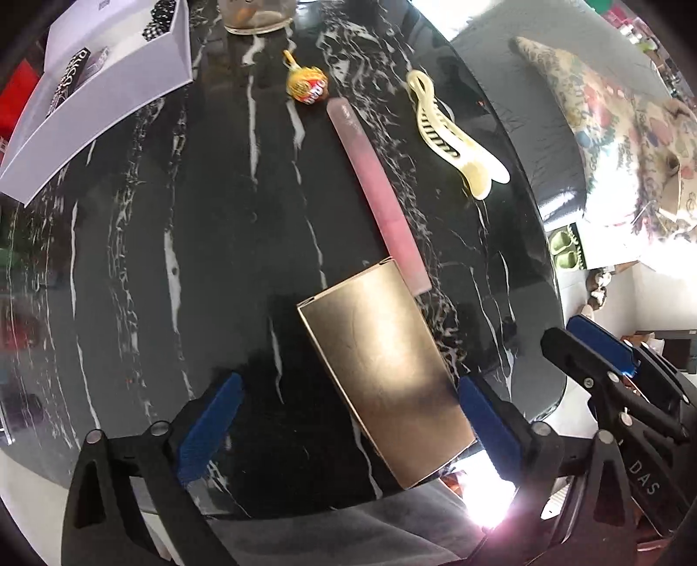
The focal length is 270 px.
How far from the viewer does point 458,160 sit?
150 mm

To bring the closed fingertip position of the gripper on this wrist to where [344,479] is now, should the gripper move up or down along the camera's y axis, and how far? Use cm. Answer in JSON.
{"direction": "down", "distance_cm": 7.7}

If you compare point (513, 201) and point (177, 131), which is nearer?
point (177, 131)

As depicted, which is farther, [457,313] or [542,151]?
[542,151]

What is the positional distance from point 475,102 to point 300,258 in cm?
21.2

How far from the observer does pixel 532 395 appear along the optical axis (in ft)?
0.522

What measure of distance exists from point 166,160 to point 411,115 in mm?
175

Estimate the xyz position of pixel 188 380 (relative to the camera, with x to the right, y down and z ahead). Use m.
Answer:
(-0.089, 0.048, 0.125)

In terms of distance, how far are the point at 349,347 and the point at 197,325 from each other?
0.284 feet

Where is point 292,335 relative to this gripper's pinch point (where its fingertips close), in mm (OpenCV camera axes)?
(-28, -14, 6)

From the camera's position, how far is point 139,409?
0.385ft

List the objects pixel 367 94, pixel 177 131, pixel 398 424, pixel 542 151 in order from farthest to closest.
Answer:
pixel 542 151
pixel 367 94
pixel 177 131
pixel 398 424

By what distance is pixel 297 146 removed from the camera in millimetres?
145

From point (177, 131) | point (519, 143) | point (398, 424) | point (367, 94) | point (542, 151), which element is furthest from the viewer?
point (519, 143)

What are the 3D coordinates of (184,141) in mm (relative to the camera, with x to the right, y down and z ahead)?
(-110, -103, 134)

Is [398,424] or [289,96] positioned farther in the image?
[289,96]

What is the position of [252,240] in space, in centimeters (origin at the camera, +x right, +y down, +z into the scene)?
(-5.2, -3.0, 13.7)

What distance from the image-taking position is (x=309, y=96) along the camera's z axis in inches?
5.32

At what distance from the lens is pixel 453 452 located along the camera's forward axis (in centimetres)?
10.8

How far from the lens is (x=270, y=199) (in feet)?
0.461

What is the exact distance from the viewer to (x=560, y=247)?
106.2 cm

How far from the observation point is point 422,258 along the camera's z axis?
151 millimetres

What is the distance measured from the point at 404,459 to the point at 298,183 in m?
0.156

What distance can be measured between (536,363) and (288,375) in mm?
177

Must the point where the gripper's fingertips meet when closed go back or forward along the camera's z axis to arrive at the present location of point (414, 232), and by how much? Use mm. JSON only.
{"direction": "forward", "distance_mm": 21}

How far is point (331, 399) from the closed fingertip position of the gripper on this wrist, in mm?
24

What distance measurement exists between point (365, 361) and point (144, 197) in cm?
16.7
